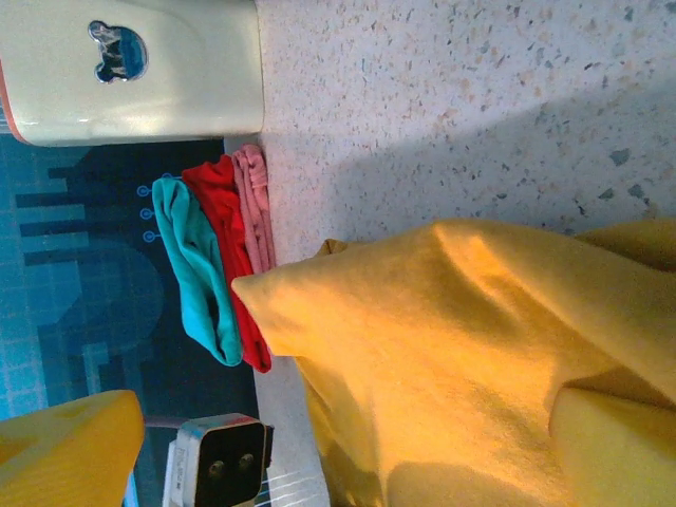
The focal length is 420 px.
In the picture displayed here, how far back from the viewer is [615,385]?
8.4 cm

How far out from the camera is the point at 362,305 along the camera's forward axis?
0.134 m

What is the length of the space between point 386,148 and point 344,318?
3.50 inches

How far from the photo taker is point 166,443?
658mm

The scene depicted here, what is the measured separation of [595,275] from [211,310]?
0.374 metres

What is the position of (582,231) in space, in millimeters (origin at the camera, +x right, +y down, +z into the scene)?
(62, -7, 105)

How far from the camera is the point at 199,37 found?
35.0 centimetres

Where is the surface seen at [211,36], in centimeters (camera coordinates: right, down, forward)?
(-11.1, -19.2, 35.5)

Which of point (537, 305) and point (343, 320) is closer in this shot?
point (537, 305)

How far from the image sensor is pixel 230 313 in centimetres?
39.9

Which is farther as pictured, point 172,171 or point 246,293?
point 172,171

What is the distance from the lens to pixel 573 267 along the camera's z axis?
8.5 centimetres

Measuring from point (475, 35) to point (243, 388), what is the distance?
2.232 feet

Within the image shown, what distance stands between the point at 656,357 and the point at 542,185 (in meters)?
0.056

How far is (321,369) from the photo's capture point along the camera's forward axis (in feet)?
0.599

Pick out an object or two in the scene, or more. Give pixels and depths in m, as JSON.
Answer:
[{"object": "yellow cloth", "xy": [454, 349], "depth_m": 0.112}]

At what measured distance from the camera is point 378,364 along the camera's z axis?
141 millimetres

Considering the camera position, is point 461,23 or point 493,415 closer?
point 493,415
